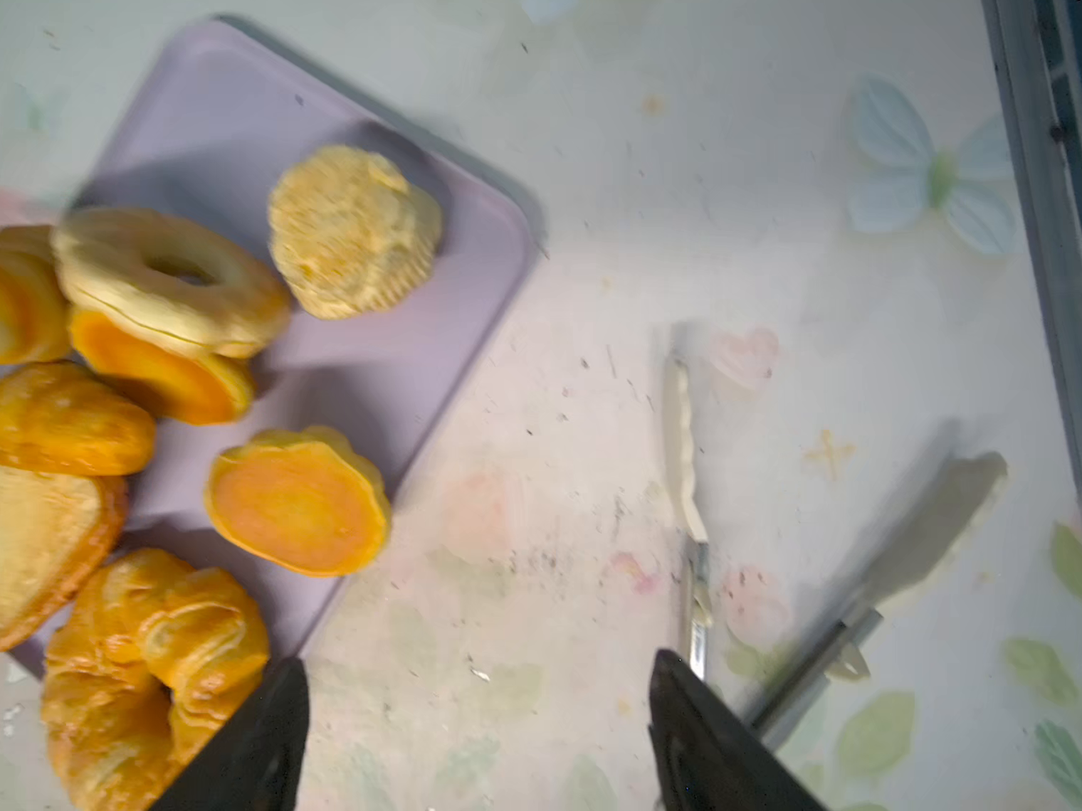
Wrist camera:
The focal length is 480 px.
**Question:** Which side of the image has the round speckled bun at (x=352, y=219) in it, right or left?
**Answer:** left

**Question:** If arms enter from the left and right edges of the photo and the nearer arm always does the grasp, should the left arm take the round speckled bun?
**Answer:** yes

